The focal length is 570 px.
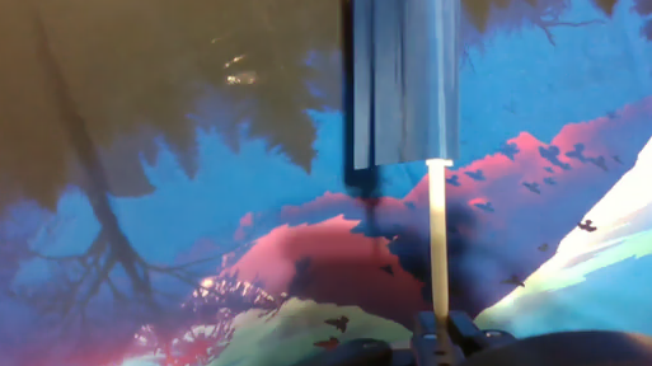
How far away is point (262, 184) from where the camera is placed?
454 mm

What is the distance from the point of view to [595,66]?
47.2 cm

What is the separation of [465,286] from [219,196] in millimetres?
217

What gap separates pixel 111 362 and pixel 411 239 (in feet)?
0.838

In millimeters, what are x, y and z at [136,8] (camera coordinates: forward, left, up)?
(433, 139, 129)

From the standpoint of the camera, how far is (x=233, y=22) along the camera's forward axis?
1.447 feet

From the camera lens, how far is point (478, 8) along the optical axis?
0.458m

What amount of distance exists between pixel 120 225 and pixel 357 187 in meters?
0.186

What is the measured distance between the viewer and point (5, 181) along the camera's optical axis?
0.435m

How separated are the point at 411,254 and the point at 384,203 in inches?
1.91

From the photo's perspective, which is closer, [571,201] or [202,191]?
[202,191]

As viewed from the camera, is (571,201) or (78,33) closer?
(78,33)

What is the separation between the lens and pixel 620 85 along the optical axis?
47.6cm

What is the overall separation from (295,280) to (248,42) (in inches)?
7.47

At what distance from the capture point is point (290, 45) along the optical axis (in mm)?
446

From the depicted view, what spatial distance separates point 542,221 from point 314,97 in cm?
21.8

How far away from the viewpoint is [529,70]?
46.7 centimetres

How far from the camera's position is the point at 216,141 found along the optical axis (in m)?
0.447

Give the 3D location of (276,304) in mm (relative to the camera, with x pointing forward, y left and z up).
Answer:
(462, 40, -98)

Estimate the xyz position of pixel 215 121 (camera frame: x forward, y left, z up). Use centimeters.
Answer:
(44.6, 8.5, 4.7)
